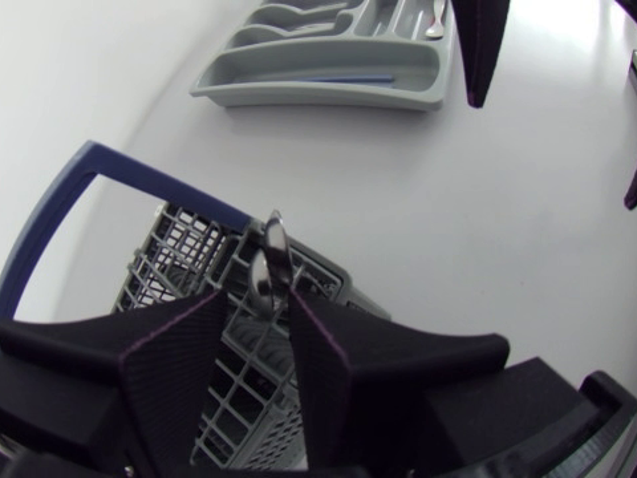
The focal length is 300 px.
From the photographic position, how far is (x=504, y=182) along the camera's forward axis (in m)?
0.215

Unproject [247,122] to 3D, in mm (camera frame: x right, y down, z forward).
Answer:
(-94, -159, 382)

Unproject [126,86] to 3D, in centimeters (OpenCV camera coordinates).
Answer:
(-42.8, -34.7, 51.9)

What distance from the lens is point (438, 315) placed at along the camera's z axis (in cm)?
20.7

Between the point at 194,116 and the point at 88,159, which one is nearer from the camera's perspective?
the point at 88,159

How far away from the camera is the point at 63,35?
0.340 metres

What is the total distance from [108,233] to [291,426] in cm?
50.1

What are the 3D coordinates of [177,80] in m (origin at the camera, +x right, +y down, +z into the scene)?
(-0.323, -0.374, 0.579)

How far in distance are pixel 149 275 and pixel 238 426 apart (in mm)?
115

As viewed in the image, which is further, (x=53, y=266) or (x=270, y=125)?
(x=53, y=266)

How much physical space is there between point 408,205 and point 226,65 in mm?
362

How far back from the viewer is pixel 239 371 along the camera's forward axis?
0.125 metres

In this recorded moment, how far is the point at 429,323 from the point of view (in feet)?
0.682

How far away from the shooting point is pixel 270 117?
14.39 inches

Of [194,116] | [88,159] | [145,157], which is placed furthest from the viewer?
[145,157]

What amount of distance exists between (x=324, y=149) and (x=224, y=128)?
18.3cm

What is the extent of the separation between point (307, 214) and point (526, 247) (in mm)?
199

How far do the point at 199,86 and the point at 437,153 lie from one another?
346 millimetres

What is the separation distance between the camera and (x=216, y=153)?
0.387m

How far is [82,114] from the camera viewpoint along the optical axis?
452 mm

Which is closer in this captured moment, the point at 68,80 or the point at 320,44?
the point at 320,44

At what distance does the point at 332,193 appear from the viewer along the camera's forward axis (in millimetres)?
283

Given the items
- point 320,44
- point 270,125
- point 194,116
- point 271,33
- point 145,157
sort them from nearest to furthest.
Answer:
point 320,44 < point 270,125 < point 271,33 < point 194,116 < point 145,157
